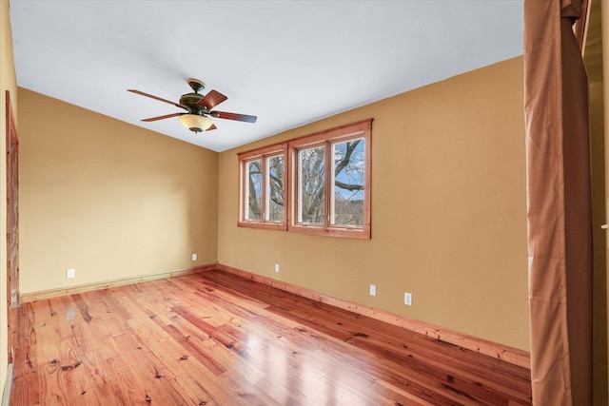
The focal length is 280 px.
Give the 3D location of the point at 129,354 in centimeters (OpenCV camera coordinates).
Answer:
(-149, 129, 236)

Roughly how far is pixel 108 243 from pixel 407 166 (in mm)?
4446

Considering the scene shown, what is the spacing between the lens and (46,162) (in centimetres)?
378

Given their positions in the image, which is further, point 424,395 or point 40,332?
point 40,332

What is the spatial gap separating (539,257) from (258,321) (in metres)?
2.71

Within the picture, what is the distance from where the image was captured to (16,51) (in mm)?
2781

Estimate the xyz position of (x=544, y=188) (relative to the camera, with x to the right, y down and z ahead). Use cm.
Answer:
(78, -5, 90)

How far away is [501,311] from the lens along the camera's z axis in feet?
7.43

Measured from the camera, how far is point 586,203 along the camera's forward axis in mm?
887

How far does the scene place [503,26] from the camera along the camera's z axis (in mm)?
1849

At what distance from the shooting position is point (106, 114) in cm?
424

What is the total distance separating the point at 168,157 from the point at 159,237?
142cm

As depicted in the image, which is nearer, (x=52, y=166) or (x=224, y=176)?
(x=52, y=166)

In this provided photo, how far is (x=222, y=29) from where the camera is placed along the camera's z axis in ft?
6.93

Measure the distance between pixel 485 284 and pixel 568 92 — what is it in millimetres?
1923

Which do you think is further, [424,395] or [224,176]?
[224,176]

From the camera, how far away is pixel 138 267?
14.9 feet

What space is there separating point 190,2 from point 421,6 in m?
1.52

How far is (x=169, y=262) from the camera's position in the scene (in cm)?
491

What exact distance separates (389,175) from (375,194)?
26cm

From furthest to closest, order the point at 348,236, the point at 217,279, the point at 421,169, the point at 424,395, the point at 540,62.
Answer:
the point at 217,279 > the point at 348,236 > the point at 421,169 > the point at 424,395 > the point at 540,62

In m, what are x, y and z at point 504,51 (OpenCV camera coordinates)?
(1.55, -1.17, 2.14)

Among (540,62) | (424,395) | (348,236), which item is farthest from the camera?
(348,236)
